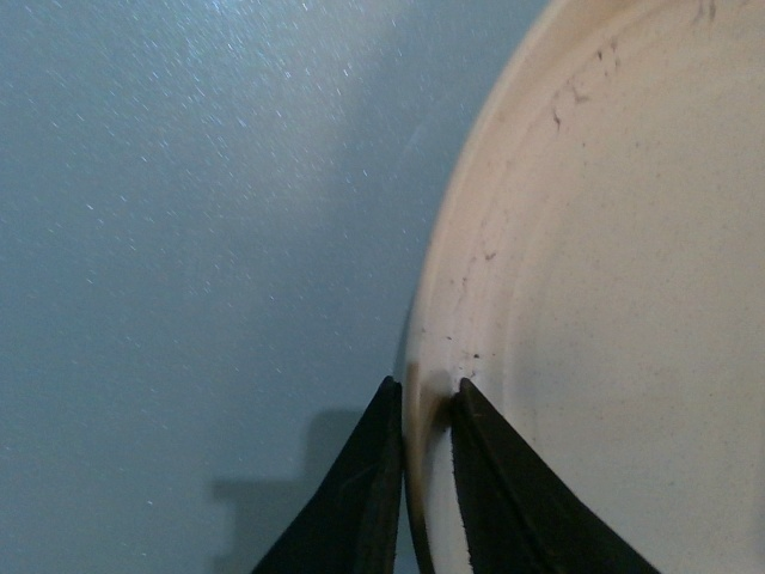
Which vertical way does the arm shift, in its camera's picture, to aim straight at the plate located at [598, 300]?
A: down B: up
B: up
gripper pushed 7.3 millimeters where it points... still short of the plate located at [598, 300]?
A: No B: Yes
B: Yes
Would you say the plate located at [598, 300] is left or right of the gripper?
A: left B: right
B: right
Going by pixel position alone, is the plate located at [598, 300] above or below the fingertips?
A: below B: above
B: above
